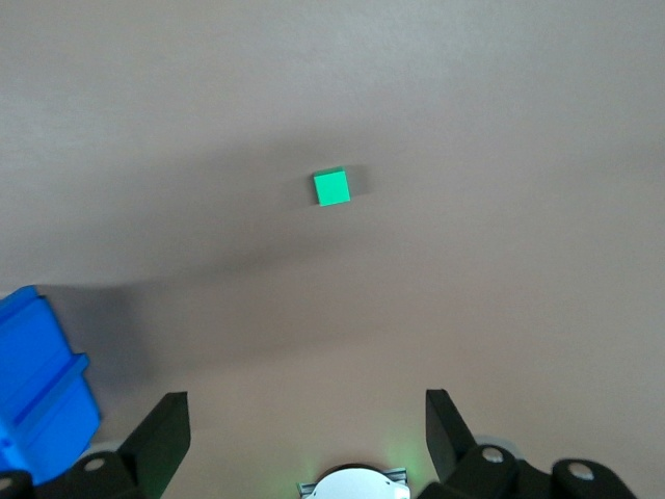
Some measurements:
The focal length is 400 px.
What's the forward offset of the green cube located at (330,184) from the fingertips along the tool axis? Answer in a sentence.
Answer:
The forward offset of the green cube located at (330,184) from the gripper's fingertips along the tool axis is 31.6 cm.
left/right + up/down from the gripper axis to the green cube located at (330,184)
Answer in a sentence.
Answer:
The sideways and vertical offset from the gripper's axis to the green cube located at (330,184) is 0.9 cm to the right and 10.1 cm up.
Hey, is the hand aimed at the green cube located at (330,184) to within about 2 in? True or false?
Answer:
False.
